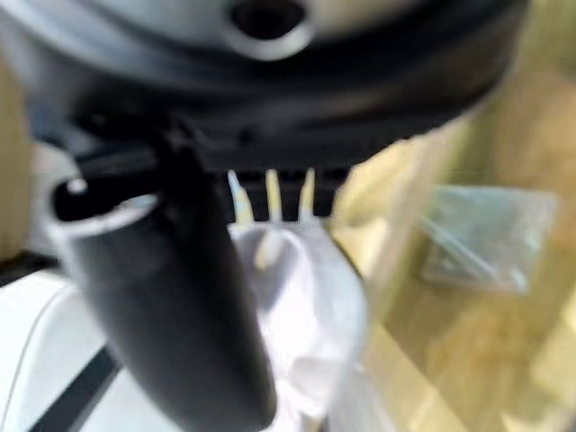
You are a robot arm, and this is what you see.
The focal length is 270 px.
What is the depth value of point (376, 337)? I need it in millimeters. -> 220 mm
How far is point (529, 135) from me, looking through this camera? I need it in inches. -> 5.4 in
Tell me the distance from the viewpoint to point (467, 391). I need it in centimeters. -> 18.3 cm
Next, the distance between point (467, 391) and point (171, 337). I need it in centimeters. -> 20.7 cm
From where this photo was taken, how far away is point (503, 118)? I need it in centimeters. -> 14.3 cm
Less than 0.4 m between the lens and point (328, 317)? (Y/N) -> Y
